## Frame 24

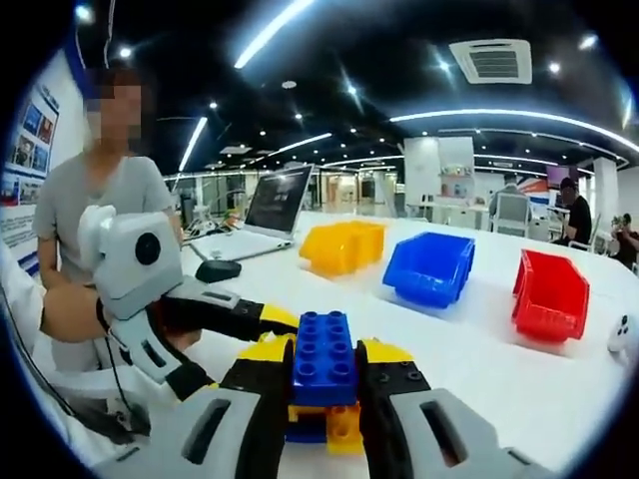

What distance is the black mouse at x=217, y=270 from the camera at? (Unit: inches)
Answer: 14.5
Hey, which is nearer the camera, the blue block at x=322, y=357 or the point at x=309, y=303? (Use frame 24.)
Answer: blue block at x=322, y=357
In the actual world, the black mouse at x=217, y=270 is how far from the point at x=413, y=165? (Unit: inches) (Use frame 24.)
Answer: 209.4
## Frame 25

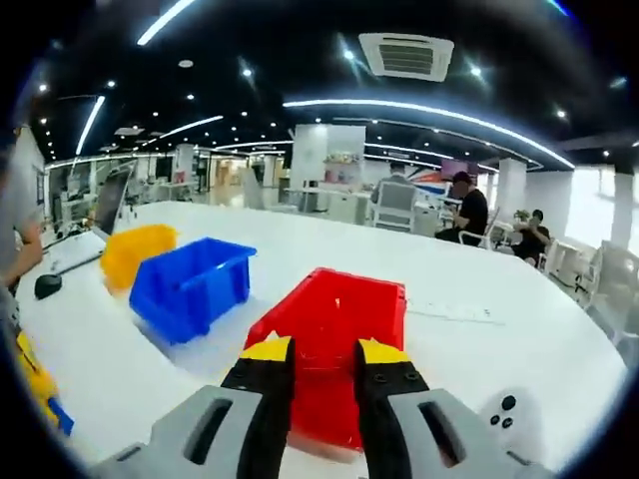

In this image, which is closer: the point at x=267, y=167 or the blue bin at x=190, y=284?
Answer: blue bin at x=190, y=284
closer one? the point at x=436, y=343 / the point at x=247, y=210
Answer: point at x=436, y=343
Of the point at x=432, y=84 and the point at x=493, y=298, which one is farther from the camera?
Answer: point at x=432, y=84
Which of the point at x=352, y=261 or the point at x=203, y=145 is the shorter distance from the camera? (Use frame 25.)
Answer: point at x=352, y=261
